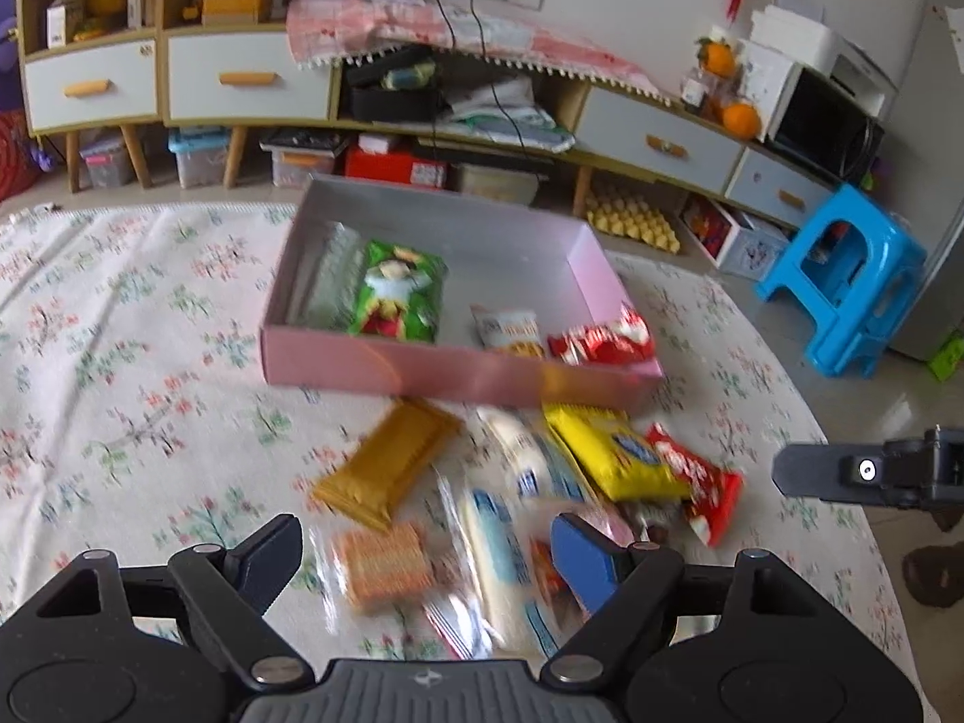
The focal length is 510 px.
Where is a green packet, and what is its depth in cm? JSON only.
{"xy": [398, 302], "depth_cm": 28.8}
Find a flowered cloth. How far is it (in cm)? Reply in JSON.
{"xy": [88, 397], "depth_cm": 25.9}
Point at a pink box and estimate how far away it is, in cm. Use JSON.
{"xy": [507, 256], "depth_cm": 43.6}
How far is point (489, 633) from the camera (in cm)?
19.2
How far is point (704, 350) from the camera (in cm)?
40.9
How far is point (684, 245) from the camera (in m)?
1.293
